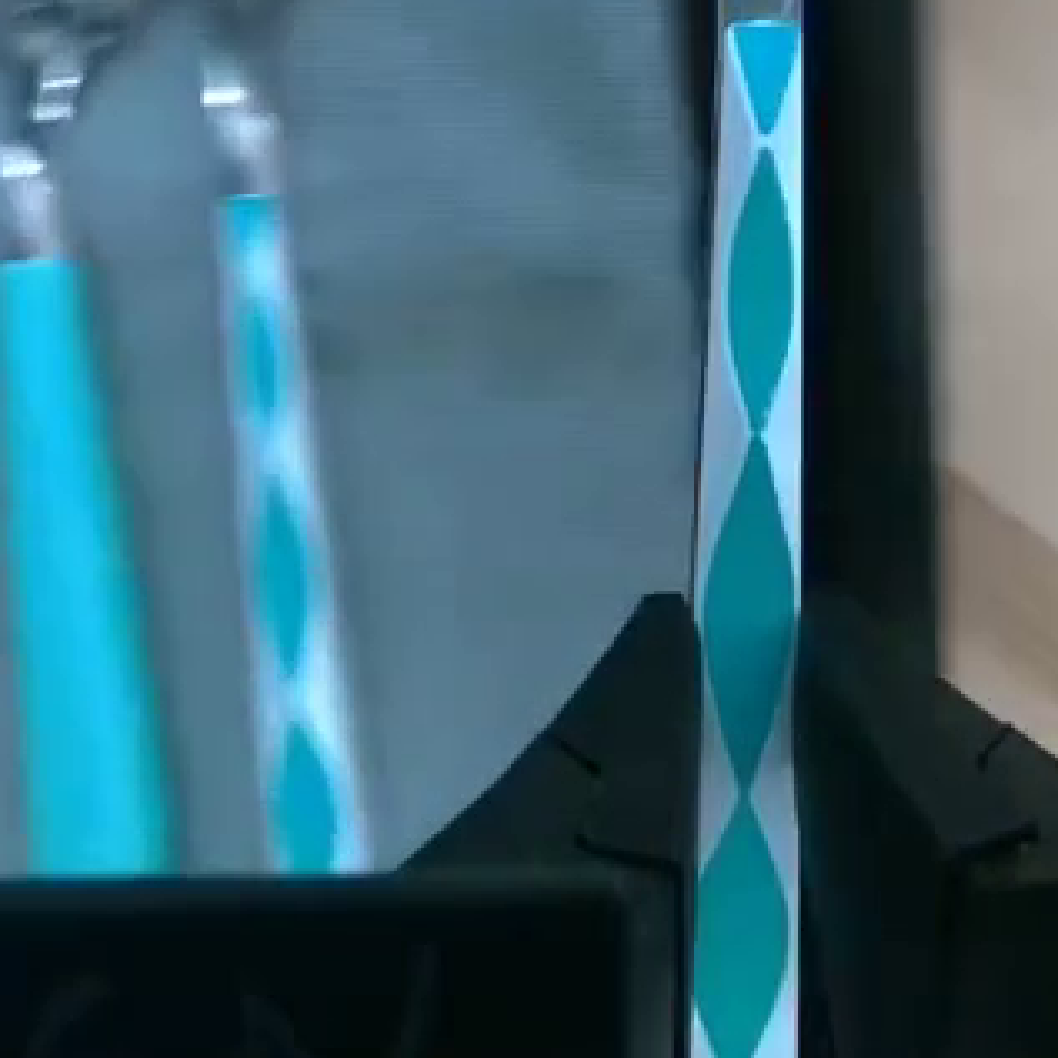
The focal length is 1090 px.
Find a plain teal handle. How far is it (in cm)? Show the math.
Location: (91, 729)
Endpoints: (12, 573), (131, 564)
Size in the image = sqrt((131 - 12)**2 + (573 - 564)**2) = 119 px
Real size ~ 1.7 cm
Depth = focal length * real size / size in the image = 1090 * 1.7 / 119 = 15.6 cm
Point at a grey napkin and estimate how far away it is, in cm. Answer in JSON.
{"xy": [492, 191], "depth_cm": 15.1}
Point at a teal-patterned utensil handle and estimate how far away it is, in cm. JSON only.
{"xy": [745, 996], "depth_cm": 10.4}
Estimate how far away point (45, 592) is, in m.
0.155
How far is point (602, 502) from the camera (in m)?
0.157
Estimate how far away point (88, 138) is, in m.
0.152
